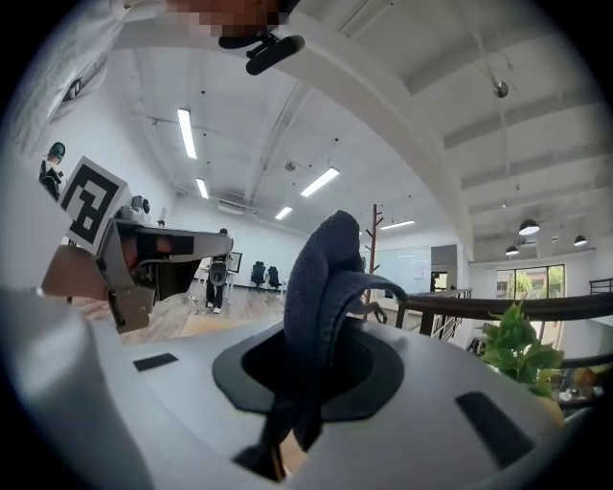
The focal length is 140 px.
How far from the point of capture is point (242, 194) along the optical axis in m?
4.78

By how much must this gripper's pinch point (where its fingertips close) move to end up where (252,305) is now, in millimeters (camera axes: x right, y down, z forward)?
(-1449, 1490, 3232)

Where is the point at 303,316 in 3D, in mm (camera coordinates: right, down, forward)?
(-4, 39, 74)

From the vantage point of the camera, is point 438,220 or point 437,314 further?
point 438,220

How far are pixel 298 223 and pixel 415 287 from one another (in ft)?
17.01

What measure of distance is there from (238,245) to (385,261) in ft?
18.49

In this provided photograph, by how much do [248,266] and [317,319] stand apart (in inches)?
223.29

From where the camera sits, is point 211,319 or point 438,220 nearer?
point 211,319

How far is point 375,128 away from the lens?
0.87 m

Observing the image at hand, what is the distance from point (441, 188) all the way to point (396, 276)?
4.21m

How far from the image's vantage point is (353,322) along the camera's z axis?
0.274 ft

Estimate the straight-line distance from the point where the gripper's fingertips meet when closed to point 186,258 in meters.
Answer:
0.12

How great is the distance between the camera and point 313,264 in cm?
7.9

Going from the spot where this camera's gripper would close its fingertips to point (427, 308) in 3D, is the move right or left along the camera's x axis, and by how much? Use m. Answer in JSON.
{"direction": "right", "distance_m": 0.552}

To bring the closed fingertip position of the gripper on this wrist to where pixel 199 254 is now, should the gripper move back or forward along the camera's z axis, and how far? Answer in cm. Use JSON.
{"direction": "forward", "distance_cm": 2.4}

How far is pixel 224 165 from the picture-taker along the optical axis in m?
3.30

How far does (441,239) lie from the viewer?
371.5 cm

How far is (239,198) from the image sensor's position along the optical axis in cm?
492.4

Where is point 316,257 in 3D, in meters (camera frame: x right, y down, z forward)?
(0.003, 0.008, 0.080)

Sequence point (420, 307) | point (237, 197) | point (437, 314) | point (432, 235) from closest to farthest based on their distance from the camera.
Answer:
point (437, 314), point (420, 307), point (432, 235), point (237, 197)

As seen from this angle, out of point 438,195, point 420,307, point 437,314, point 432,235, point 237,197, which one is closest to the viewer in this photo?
point 437,314

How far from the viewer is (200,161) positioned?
3057mm

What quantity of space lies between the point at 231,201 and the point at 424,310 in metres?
5.69

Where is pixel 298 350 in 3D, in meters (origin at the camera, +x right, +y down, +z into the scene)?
(-0.007, 0.060, 0.072)

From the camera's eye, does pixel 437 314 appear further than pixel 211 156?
No

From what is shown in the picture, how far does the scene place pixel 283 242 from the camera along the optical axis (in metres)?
6.02

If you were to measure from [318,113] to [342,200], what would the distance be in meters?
3.06
